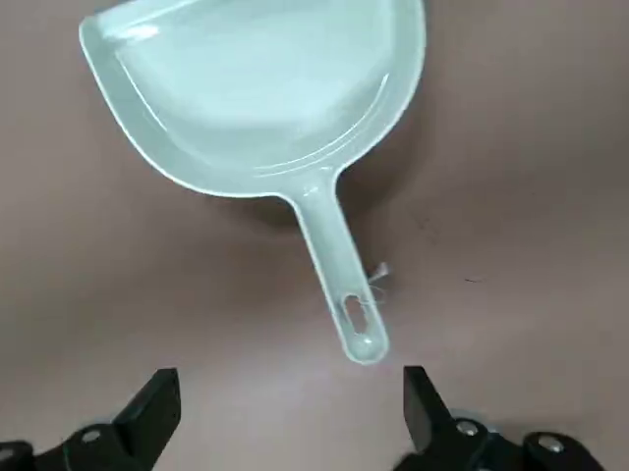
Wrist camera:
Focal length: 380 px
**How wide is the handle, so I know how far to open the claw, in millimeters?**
about 28 millimetres

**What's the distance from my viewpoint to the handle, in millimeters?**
about 250 millimetres

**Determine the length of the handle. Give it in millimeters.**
about 125 millimetres

